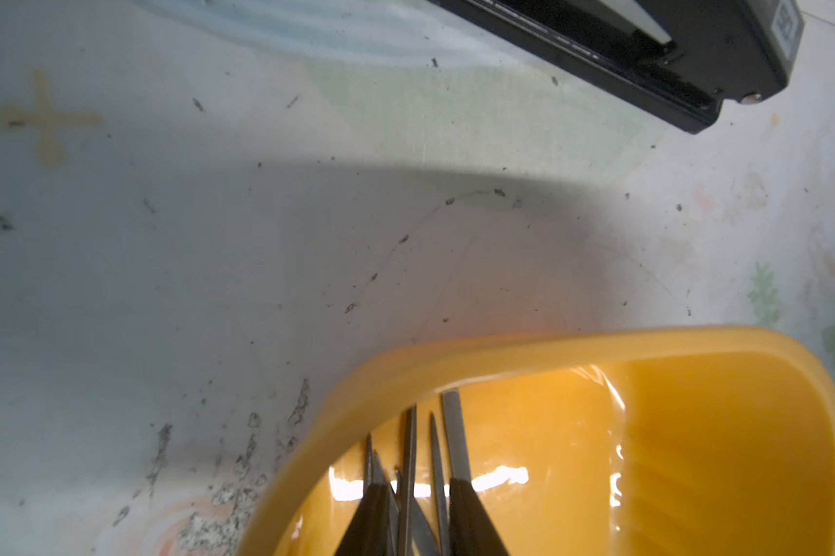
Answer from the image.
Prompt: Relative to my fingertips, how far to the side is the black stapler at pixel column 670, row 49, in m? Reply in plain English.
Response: The off-center distance of the black stapler at pixel column 670, row 49 from the gripper centerline is 0.090 m right.

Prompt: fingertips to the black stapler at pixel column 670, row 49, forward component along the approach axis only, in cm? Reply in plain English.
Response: Along where the gripper points, the separation between its tips and the black stapler at pixel column 670, row 49 is 8.1 cm.

